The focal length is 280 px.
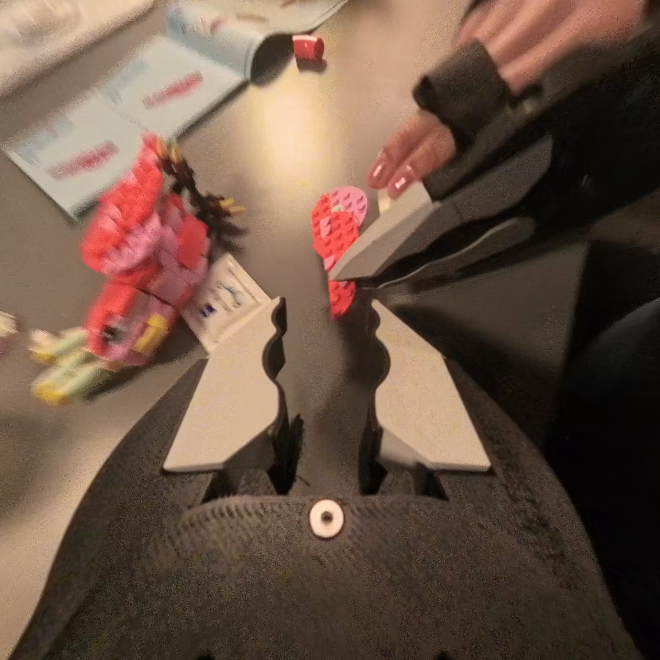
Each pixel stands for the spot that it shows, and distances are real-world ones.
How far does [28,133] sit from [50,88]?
65mm

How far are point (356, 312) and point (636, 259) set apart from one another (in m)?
0.282

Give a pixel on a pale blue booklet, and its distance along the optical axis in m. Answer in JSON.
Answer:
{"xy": [107, 118], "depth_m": 0.256}

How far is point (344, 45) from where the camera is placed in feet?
0.874

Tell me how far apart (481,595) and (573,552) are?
0.022 m

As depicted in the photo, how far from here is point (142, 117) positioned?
251 millimetres

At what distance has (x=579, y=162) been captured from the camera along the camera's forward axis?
0.342ft

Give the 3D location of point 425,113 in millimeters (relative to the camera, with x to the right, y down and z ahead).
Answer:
(40, -91, 116)

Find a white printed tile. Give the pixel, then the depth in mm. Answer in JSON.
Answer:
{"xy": [228, 300], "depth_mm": 182}

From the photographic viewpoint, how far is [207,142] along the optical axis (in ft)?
0.778

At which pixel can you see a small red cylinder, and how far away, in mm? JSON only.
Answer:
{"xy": [309, 50], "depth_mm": 251}

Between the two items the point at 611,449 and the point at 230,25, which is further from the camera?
the point at 230,25

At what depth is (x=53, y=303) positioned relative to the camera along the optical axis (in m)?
0.197

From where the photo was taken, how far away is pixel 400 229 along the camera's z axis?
0.394ft

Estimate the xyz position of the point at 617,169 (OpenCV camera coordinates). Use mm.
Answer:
(114, -64, 110)

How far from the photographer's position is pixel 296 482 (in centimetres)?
14.4

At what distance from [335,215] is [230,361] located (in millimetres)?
120

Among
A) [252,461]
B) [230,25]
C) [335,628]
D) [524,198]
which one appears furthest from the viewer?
[230,25]

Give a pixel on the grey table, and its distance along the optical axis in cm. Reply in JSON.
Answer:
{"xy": [285, 161], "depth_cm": 22.2}

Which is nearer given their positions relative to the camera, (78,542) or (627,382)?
(78,542)

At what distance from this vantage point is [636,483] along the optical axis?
0.487 feet
